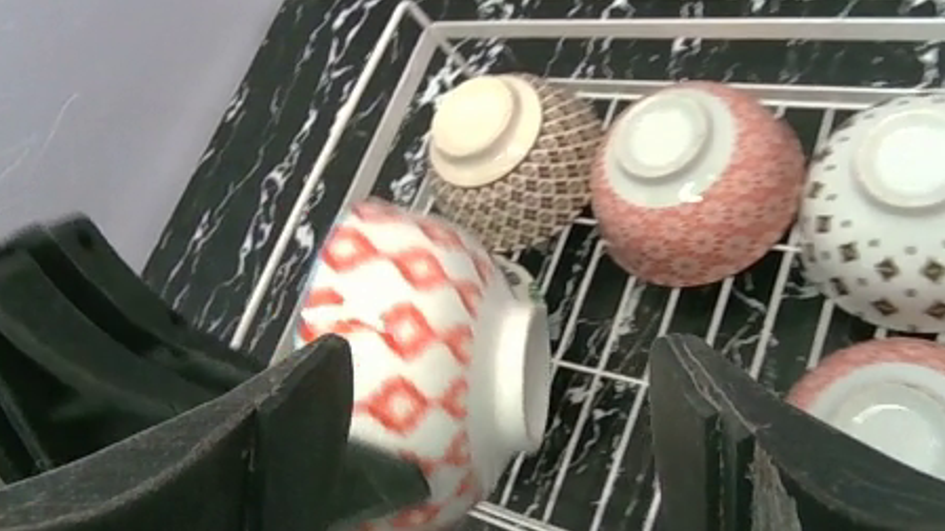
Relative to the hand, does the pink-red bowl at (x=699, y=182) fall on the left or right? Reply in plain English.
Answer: To reach the pink-red bowl at (x=699, y=182), the hand has to go right.
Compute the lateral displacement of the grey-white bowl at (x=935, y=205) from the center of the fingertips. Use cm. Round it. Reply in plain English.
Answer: Relative to the jaws, the side-to-side position of the grey-white bowl at (x=935, y=205) is 17 cm to the right.
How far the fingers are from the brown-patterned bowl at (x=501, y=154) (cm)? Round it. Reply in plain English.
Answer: The separation between the fingertips and the brown-patterned bowl at (x=501, y=154) measures 32 cm.
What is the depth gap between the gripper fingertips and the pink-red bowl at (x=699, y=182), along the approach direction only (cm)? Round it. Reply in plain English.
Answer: The pink-red bowl at (x=699, y=182) lies ahead of the gripper tips, along the gripper axis, by 20 cm.
